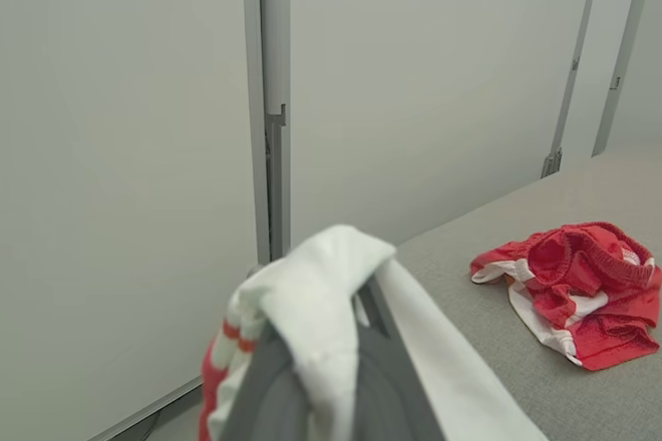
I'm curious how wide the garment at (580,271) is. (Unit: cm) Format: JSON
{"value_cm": 13.8}
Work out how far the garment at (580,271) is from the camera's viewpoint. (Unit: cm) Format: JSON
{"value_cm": 49.0}
